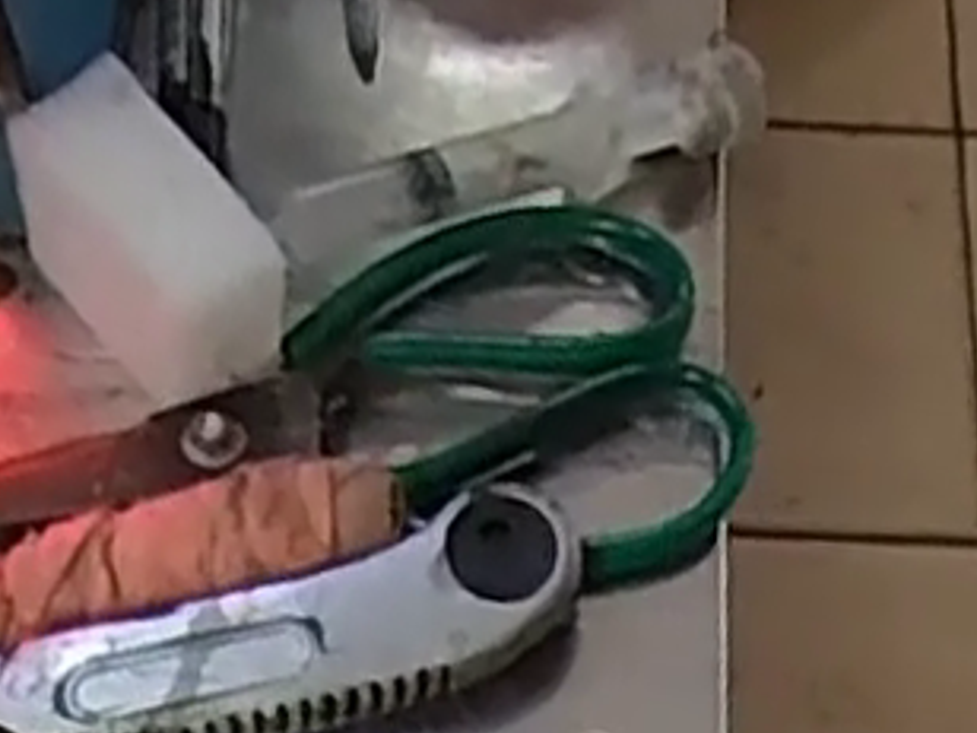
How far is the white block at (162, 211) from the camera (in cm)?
44.0
